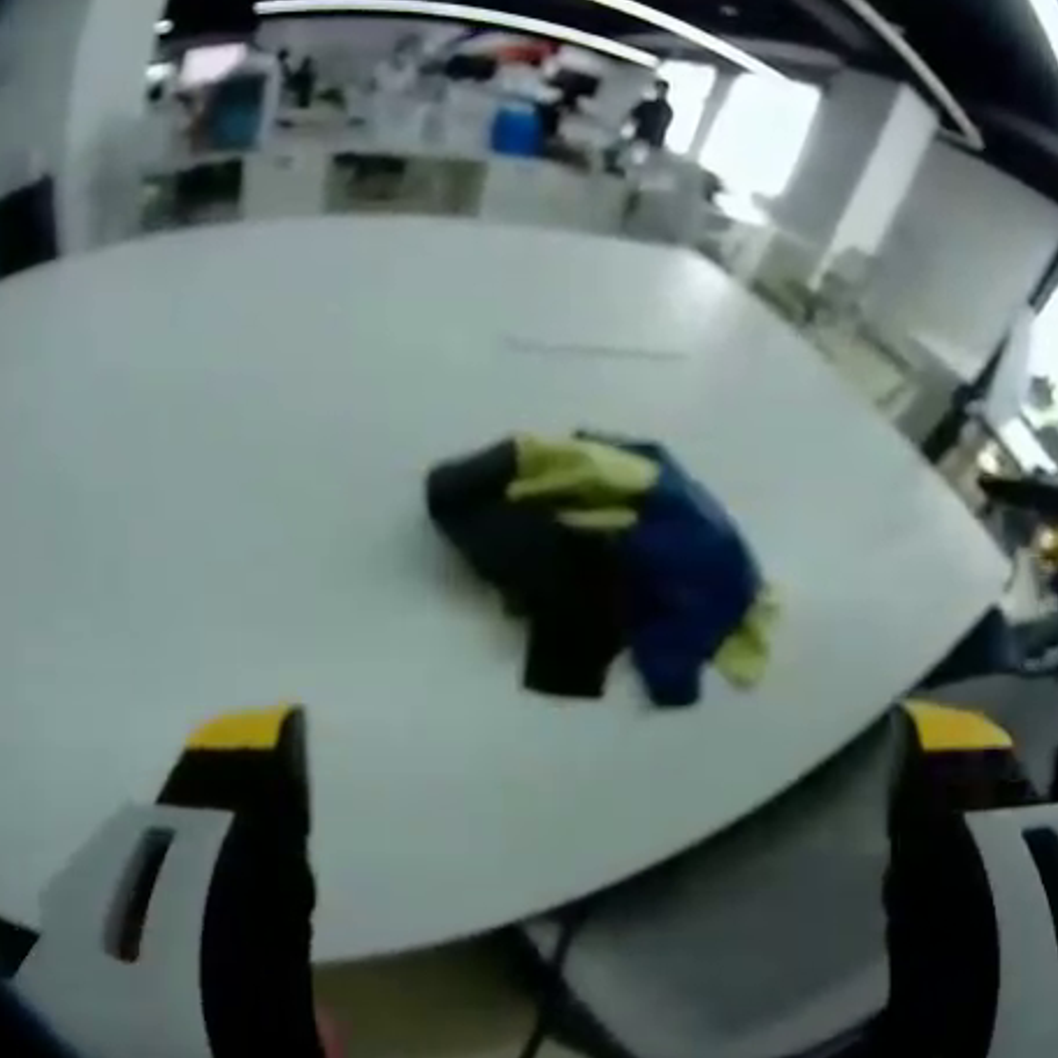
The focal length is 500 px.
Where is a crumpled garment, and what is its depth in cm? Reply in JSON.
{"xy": [599, 562], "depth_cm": 35.6}
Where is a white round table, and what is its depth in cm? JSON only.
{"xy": [182, 428], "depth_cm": 35.7}
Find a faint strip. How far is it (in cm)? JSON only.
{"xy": [599, 346], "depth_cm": 68.9}
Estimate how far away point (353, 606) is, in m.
0.32
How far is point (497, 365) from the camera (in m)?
0.58
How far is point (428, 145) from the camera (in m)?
1.80
